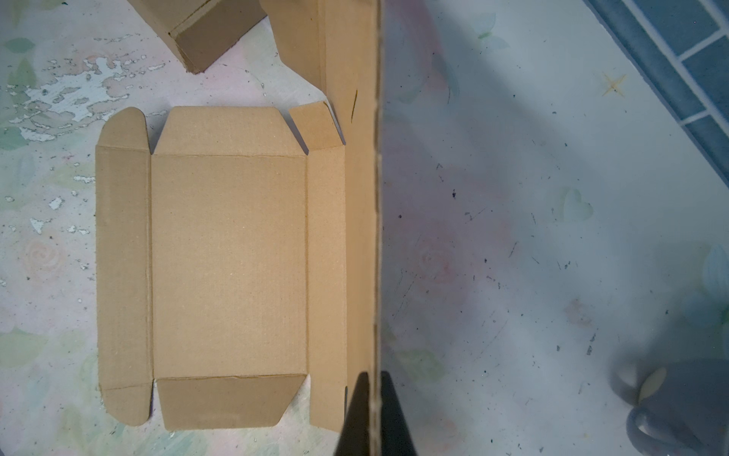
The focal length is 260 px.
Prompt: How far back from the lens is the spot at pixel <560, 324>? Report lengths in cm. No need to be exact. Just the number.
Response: 26

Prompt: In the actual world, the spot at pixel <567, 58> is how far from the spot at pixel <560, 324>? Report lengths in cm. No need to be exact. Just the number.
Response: 27

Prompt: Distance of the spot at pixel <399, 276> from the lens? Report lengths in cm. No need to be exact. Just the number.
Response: 25

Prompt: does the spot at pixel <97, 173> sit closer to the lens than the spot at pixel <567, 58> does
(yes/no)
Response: Yes.

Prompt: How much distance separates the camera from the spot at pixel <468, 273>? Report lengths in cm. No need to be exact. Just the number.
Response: 26

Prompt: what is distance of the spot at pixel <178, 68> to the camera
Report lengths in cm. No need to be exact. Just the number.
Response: 26

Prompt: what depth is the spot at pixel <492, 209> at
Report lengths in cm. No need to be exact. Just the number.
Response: 26

